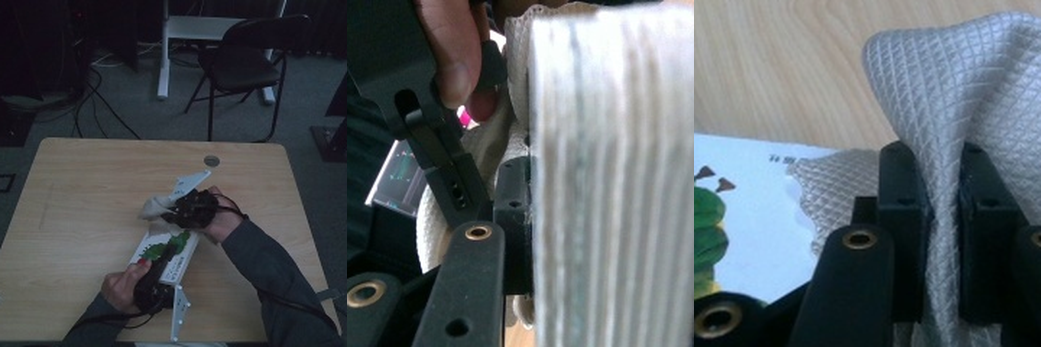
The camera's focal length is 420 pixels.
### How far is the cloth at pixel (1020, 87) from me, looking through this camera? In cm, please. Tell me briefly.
Roughly 11.3 centimeters.

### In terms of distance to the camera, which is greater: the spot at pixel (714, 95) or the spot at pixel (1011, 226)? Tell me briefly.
The spot at pixel (714, 95), by depth.

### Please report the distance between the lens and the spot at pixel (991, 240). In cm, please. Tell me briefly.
7.7 centimeters from the camera.

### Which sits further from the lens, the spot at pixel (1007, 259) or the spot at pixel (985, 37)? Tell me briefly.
The spot at pixel (985, 37) is further away.

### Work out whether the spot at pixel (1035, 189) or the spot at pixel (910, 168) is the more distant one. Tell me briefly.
It would be the spot at pixel (1035, 189).

